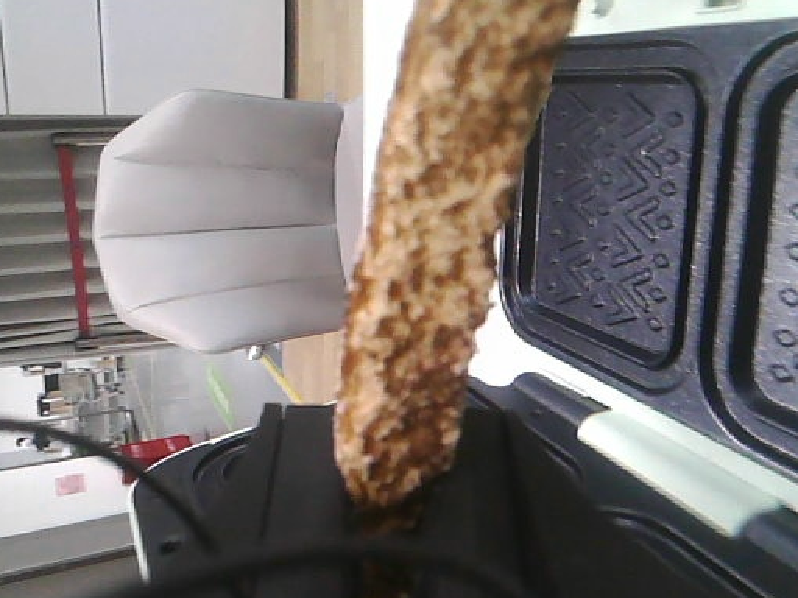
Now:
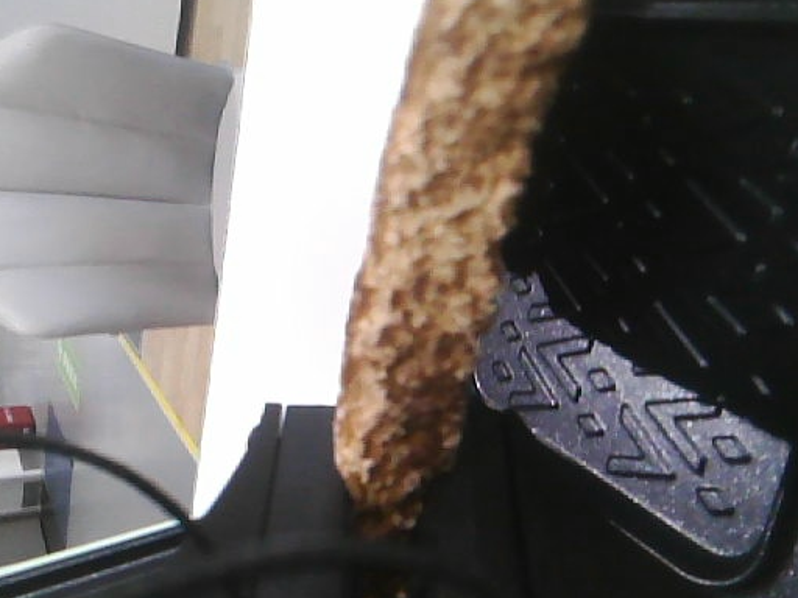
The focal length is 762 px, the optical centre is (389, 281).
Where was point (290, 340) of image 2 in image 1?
hidden
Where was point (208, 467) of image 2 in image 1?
hidden
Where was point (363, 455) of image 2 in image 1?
moved
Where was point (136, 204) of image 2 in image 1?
[274, 232]
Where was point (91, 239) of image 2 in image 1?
[241, 265]
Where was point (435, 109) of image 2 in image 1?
moved
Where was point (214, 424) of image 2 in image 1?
hidden
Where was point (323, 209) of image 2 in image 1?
hidden
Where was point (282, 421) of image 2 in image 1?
on the gripper
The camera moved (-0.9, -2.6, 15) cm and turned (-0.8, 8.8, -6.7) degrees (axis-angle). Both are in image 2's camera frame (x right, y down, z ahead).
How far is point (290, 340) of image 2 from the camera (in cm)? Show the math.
Match in image 1: hidden, so can't triangulate
Depth by eye ≈ 42.6 cm
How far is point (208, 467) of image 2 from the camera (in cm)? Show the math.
Match in image 1: hidden, so can't triangulate
Depth by eye ≈ 52.4 cm
